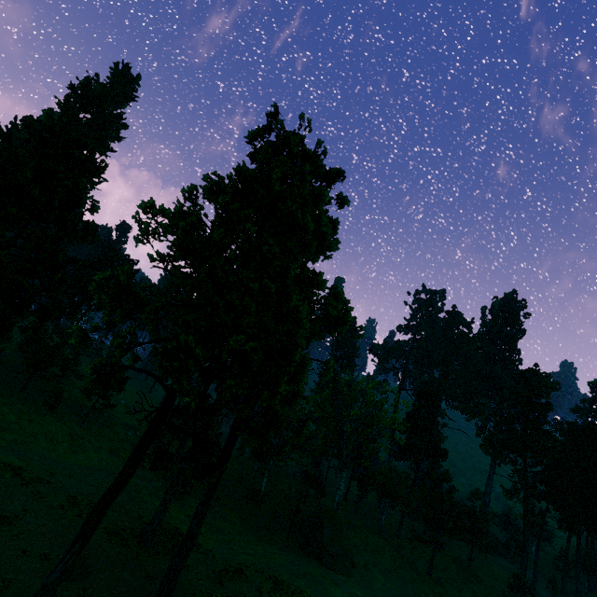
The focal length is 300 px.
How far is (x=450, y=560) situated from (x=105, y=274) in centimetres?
6476

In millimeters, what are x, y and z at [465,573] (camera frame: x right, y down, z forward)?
(25961, 42593, 46281)

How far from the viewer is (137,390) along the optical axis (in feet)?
238

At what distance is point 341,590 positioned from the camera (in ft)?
105

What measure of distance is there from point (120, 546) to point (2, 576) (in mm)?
8126

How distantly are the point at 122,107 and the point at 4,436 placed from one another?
207 ft

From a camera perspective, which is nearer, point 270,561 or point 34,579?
point 34,579

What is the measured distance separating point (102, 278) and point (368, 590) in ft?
147

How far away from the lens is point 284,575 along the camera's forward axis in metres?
30.3

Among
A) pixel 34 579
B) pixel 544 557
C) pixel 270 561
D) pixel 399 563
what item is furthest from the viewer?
pixel 544 557

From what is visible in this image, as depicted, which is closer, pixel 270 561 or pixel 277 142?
pixel 277 142

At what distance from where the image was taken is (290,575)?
30.7m

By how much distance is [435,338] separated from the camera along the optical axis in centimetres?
7875

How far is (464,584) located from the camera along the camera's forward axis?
43219mm

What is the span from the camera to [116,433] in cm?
4488

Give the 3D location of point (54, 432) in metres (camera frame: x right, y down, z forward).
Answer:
(-28.27, 15.51, 34.59)

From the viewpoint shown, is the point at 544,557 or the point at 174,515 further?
the point at 544,557

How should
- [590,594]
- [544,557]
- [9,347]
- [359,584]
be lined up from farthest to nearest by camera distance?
[544,557] → [590,594] → [9,347] → [359,584]

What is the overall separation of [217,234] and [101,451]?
1558 inches

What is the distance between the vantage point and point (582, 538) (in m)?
74.0

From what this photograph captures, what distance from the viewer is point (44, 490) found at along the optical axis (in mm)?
25828

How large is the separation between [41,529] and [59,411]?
2148 centimetres

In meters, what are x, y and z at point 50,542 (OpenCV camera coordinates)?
(-17.66, 17.39, 21.28)
